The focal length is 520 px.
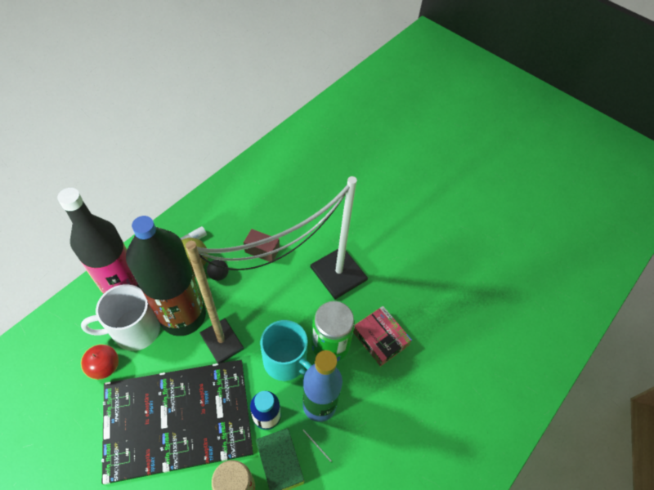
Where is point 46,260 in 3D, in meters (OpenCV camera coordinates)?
(-0.932, 0.050, 1.734)

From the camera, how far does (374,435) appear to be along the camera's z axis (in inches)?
35.61

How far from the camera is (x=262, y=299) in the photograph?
3.380 feet

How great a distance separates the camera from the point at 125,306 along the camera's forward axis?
0.979 metres

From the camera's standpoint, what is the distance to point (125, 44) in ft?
7.609

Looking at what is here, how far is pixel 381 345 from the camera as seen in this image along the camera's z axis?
0.961m

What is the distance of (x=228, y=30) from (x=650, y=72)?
1.792m

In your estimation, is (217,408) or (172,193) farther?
(172,193)

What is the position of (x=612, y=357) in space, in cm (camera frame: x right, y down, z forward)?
(90.5, 35.6, 165.5)

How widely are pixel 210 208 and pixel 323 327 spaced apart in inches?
16.68

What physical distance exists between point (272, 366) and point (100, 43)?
2015mm

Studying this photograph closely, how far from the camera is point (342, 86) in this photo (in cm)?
136.4

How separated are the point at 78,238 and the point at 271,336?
0.361 meters

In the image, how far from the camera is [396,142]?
126.9 centimetres

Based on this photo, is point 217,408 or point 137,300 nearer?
point 217,408

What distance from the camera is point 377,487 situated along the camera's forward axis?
0.861 meters

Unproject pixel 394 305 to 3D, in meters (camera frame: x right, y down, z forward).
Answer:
(0.134, 0.119, 1.039)

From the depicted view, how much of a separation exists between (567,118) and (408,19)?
4.668ft

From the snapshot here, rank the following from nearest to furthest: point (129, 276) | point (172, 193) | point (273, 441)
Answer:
point (273, 441) < point (129, 276) < point (172, 193)

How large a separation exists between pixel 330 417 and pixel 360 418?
53 millimetres

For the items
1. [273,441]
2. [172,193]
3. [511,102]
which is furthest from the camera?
[172,193]

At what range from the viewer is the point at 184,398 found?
35.85 inches
